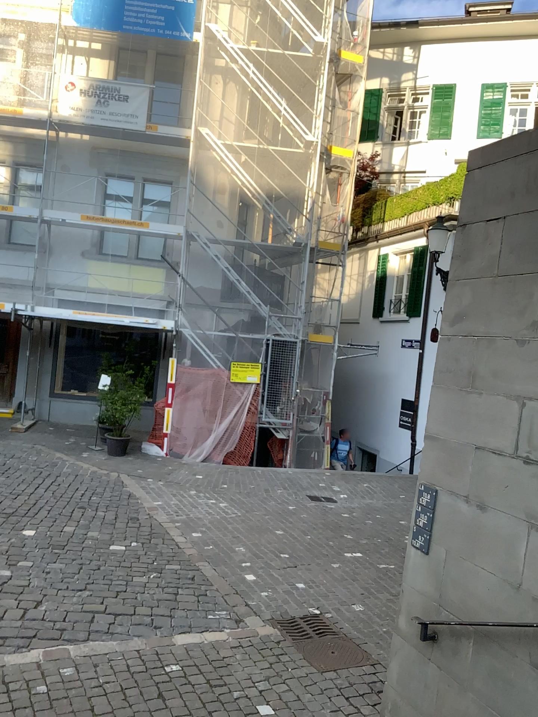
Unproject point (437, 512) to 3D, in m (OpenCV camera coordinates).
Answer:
(0.91, 0.87, 3.22)

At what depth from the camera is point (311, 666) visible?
436 cm

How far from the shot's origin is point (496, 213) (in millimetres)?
3064

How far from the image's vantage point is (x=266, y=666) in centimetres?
430

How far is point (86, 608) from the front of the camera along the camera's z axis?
4.90 m

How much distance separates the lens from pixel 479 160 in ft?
10.4

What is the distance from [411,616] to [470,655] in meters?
0.48

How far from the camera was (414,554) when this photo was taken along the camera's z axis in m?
3.37

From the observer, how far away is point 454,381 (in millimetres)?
3213

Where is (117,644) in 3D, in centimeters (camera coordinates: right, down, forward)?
(-111, 217, 443)

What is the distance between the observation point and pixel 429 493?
3.31 m

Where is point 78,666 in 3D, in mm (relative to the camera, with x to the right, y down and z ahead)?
(-1293, 2157, 4090)

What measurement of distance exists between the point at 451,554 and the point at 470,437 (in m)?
0.62

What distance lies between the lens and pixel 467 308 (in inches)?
125
